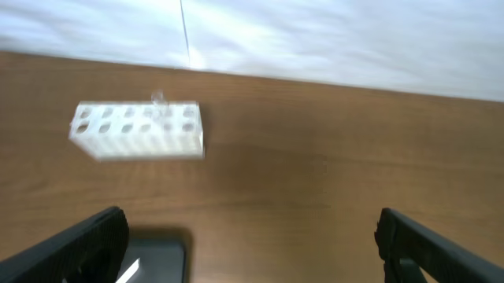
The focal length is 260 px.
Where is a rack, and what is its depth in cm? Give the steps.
Position in the image: (138, 132)
Endpoints: (69, 131), (202, 128)
Size in the image = sqrt((202 - 69)^2 + (131 - 128)^2) = 133 px
Physical size: about 18.7 cm
Distance = focal length * physical size / size in the image = 260 * 18.7 / 133 = 36.6 cm
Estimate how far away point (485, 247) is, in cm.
43.5
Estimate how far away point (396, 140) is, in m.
0.512
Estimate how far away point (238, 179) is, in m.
0.443
